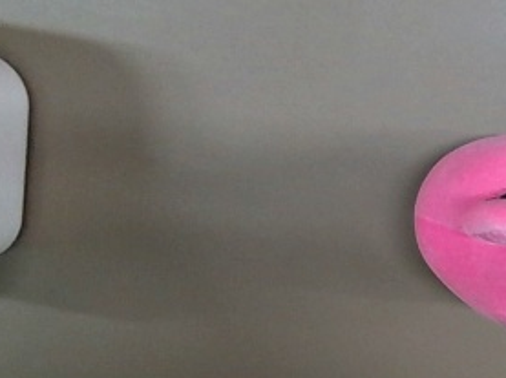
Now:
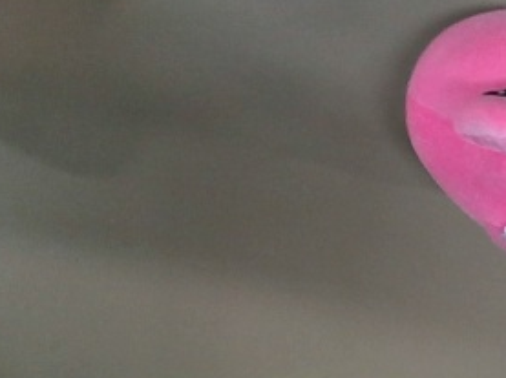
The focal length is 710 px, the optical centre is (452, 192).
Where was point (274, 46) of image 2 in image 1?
[293, 193]
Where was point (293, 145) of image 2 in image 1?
[314, 277]
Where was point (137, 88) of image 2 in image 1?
[172, 244]
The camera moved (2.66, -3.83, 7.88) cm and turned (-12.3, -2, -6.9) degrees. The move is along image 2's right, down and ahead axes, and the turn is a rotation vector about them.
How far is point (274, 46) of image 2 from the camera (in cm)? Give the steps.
Same point in image 1: (293, 193)
Lens distortion: small
Corrected for the turn = (293, 193) rotated by (12.3, 2, 6.9) degrees = (325, 21)
Parallax in x = 325 − 274 = 51 px
Pixels from centre = 325 − 452 = -127 px
Depth = (focal length × move right − pixels from centre × move ahead) ÷ parallax = (710 × 2.66 − (-127) × 7.88) ÷ 51 = (1888.6 − (-1000.76)) ÷ 51 = 2889.36 ÷ 51 = 56.7 cm
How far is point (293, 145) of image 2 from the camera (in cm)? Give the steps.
Same point in image 1: (314, 277)
Lens distortion: small
Corrected for the turn = (314, 277) rotated by (12.3, 2, 6.9) degrees = (340, 109)
Parallax in x = 340 − 293 = 47 px
Pixels from centre = 340 − 452 = -112 px
Depth = (focal length × move right − pixels from centre × move ahead) ÷ parallax = (710 × 2.66 − (-112) × 7.88) ÷ 47 = (1888.6 − (-882.56)) ÷ 47 = 2771.16 ÷ 47 = 59.0 cm
